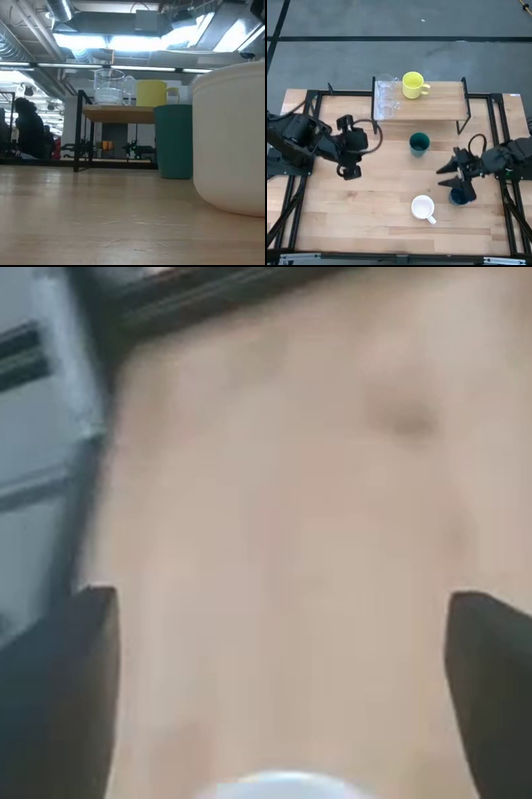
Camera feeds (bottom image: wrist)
distance camera pixel (196,646)
In cm, please.

About 46.2 cm.

distance camera pixel (252,410)
In cm, please.

About 58.6 cm.

distance camera pixel (522,291)
In cm, please.

About 56.0 cm.

distance camera pixel (229,422)
In cm, please.

About 58.8 cm.

distance camera pixel (414,696)
In cm, please.

About 39.2 cm.

distance camera pixel (51,286)
In cm, please.

About 64.1 cm.

How far away from the viewer does pixel (335,630) sit (cm)?

About 43.4 cm.

How distant is pixel (196,646) from pixel (414,696) (cm)?

About 12.5 cm.

